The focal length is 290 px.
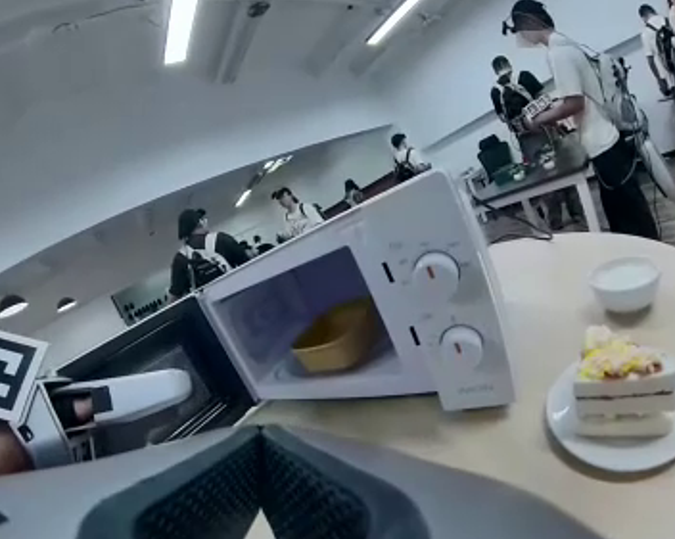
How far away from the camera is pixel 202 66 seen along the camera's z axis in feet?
9.434

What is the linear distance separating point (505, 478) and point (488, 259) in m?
0.193

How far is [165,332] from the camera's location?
392mm

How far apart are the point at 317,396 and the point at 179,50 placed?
257.6 cm

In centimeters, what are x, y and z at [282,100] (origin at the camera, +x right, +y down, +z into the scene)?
(-66.9, -235.5, 368.3)

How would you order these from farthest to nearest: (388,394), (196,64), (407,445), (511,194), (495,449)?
(196,64) > (511,194) > (388,394) > (407,445) > (495,449)

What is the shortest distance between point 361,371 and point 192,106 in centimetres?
370.3

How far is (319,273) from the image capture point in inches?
25.44

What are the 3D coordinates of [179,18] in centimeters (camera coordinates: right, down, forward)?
(-96.9, -175.7, 143.6)

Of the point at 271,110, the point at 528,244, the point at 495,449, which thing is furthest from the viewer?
the point at 271,110

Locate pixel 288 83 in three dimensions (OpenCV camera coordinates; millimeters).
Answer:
(-597, -2700, 3781)

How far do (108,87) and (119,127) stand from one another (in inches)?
19.99

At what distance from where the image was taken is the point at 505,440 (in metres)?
0.249

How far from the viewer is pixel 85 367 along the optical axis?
11.28 inches

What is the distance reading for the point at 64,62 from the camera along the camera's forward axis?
1588 millimetres

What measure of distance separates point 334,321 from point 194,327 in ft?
0.829

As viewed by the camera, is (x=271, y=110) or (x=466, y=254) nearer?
(x=466, y=254)

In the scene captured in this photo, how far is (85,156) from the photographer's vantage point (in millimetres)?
2169

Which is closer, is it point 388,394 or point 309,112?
point 388,394

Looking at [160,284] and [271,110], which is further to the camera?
[160,284]

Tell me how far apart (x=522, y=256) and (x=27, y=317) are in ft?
18.875

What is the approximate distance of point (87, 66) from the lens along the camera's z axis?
181.5cm

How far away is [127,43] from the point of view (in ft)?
6.265
